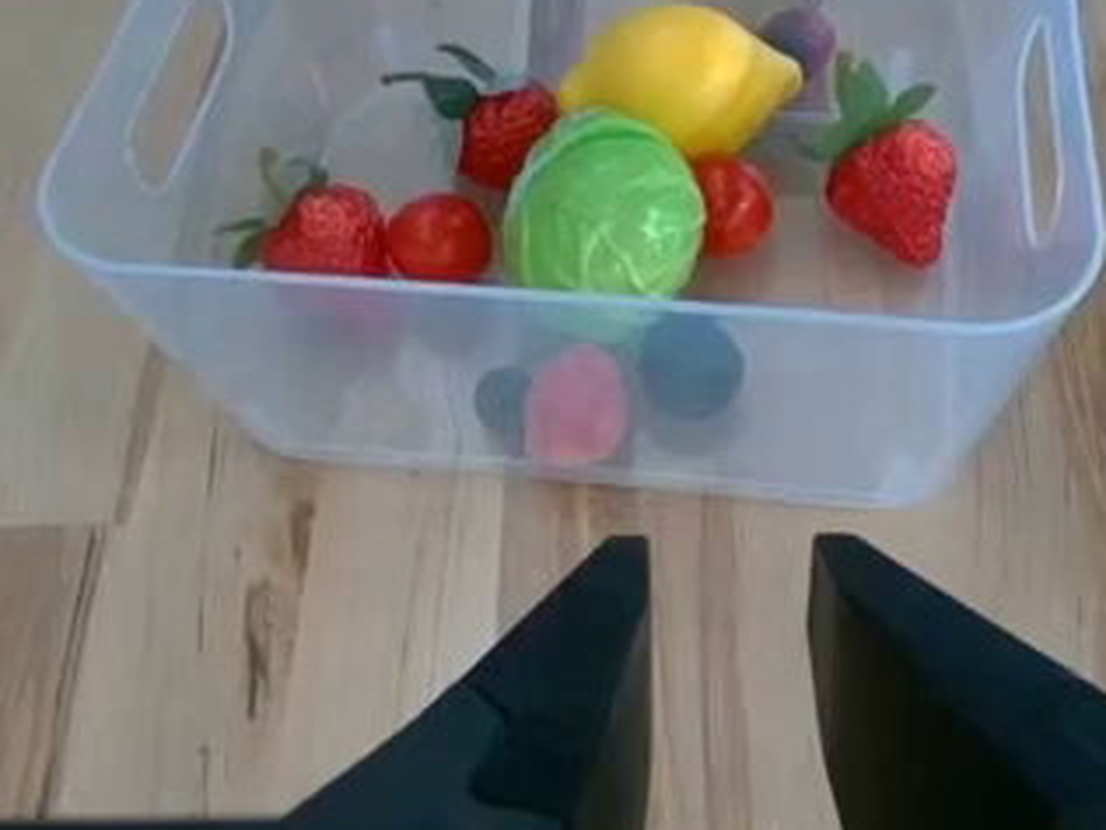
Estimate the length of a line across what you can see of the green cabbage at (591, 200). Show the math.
Actual size ≈ 4.6 cm
Endpoints: (507, 194), (706, 210)
Size in pixels = √((706 − 507)² + (210 − 194)²) = 200 px
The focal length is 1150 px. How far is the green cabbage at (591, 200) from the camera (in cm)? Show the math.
Depth = focal length × actual size / size in pixels = 1150 × 4.6 / 200 = 26.4 cm
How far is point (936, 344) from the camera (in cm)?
20.3
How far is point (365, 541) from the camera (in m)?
0.262
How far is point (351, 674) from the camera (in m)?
0.245
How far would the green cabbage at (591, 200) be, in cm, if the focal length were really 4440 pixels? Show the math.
Depth = focal length × actual size / size in pixels = 4440 × 4.6 / 200 = 102.1 cm
